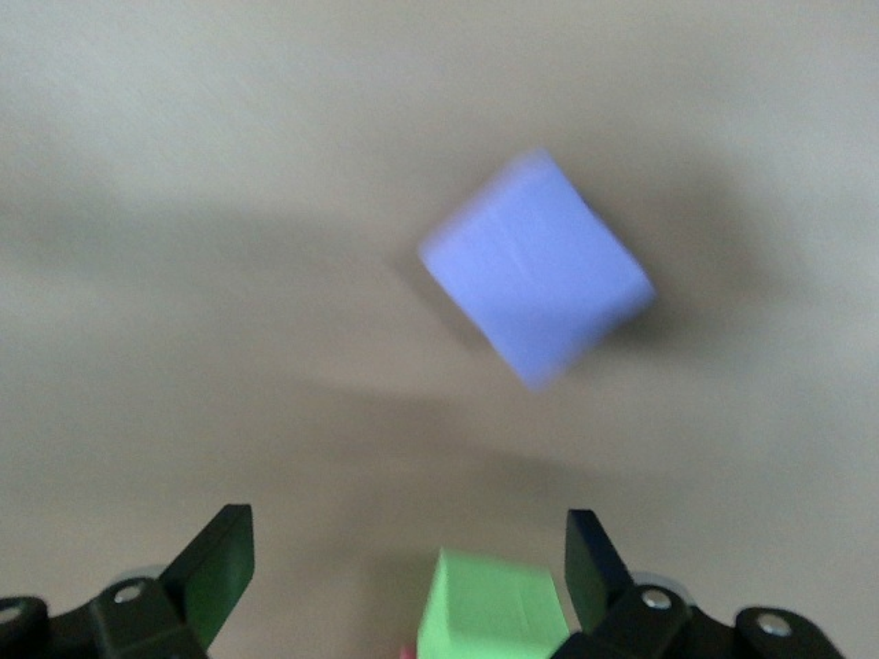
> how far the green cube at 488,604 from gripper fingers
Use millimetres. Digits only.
104
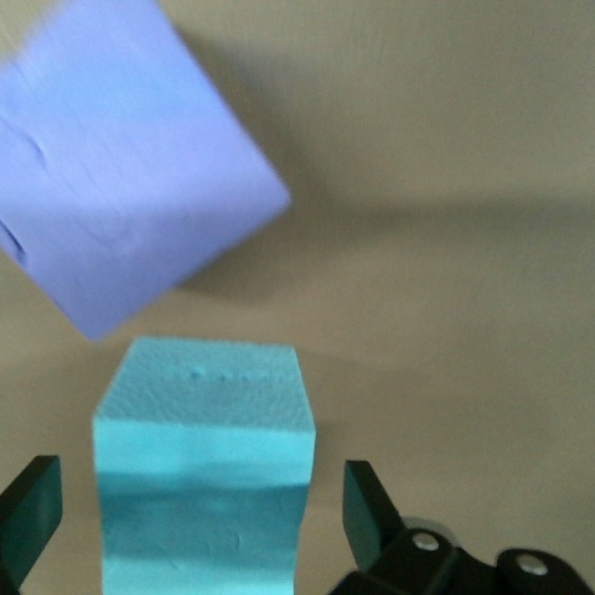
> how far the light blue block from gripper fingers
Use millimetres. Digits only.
48
